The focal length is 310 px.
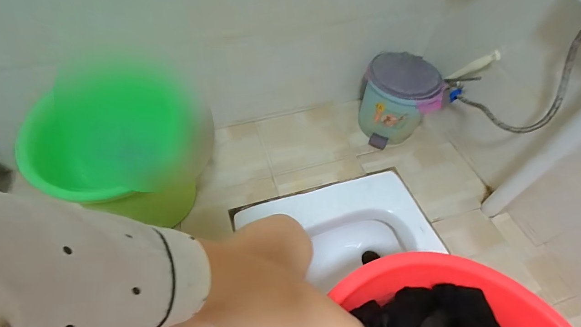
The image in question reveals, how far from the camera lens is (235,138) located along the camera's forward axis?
1070mm

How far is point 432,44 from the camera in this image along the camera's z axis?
3.537 ft

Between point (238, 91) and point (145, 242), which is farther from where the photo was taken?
point (238, 91)

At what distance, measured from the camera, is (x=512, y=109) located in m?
0.87

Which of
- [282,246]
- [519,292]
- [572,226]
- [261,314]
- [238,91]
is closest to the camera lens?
[261,314]

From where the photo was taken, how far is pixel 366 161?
106.1cm

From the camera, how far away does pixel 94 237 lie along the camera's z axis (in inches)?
8.32

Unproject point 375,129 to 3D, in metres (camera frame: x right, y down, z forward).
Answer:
(0.294, -0.116, 1.053)

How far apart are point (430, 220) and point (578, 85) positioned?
0.49 m

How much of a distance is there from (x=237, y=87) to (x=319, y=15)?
51.0cm

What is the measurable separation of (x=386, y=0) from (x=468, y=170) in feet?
2.16

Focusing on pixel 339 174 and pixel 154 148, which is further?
pixel 339 174

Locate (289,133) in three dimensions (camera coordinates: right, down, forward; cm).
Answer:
(-0.4, -10.7, 109.4)

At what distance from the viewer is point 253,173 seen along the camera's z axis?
996 mm

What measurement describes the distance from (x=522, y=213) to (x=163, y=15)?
120.6 centimetres

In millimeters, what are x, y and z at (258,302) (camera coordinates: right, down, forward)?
(-29, 127, 282)

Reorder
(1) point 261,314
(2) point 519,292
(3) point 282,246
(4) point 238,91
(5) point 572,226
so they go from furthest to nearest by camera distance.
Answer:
(4) point 238,91 > (5) point 572,226 > (2) point 519,292 > (3) point 282,246 > (1) point 261,314

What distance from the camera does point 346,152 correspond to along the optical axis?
3.495ft

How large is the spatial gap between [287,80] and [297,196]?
0.54m

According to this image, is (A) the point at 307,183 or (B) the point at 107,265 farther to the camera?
(A) the point at 307,183

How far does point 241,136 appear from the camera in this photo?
1.08m

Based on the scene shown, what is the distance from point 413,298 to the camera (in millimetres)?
691

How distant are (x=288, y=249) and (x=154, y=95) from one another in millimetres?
465
